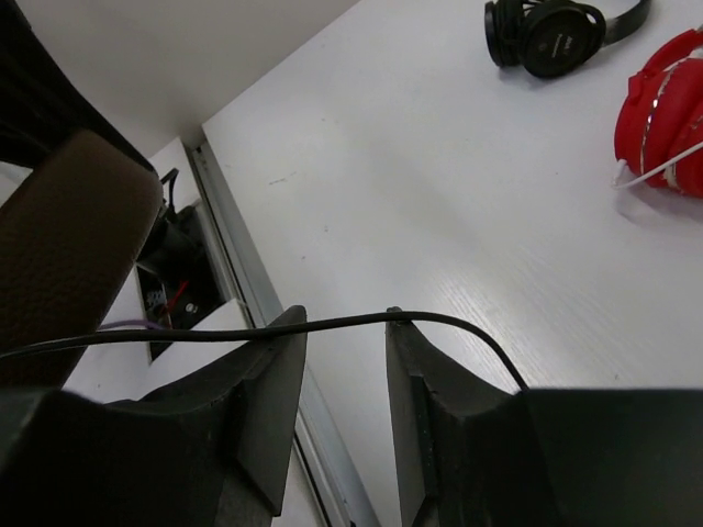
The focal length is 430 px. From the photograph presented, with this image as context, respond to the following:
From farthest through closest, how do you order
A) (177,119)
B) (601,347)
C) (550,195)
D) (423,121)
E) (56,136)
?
(177,119) → (423,121) → (550,195) → (601,347) → (56,136)

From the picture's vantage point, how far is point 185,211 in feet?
1.964

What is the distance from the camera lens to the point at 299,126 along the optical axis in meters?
0.600

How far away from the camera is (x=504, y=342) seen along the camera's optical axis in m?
0.333

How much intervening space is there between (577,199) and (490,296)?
114 millimetres

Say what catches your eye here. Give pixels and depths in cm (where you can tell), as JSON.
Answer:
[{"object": "headphones", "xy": [66, 253], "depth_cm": 10.5}, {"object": "thin black cable", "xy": [330, 322]}]

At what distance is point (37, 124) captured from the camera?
14.1 cm

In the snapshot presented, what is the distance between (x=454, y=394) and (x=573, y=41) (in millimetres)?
452

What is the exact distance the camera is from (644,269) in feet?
1.034

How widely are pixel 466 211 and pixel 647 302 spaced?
0.167 meters

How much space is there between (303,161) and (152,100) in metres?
0.307

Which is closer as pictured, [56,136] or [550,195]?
[56,136]

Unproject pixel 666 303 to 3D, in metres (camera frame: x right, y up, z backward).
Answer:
(0.213, -0.030, -0.298)

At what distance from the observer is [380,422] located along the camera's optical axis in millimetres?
344

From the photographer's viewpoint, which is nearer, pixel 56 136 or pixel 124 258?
pixel 124 258

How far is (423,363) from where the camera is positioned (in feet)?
0.301

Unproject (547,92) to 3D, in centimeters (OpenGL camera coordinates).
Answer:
(19.1, 17.2, -43.9)

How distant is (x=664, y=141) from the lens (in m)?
0.294
